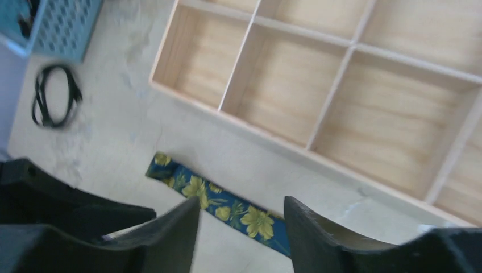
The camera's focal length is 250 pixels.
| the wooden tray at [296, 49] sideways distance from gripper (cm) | right: 7 |
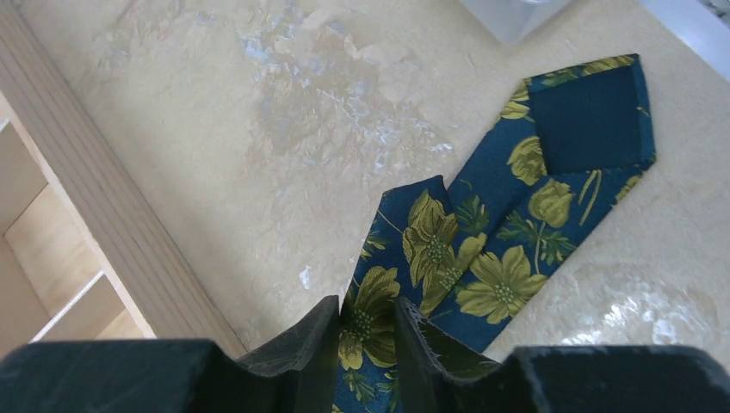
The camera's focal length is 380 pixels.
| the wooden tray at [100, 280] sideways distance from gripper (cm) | left: 14 |
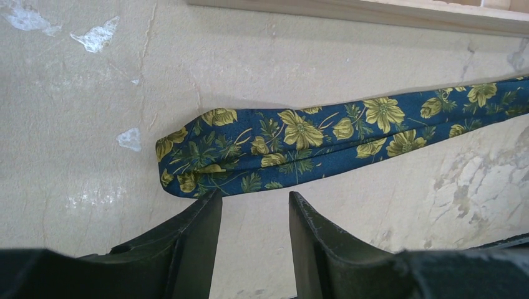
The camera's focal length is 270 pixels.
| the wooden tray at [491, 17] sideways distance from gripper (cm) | right: 19 |
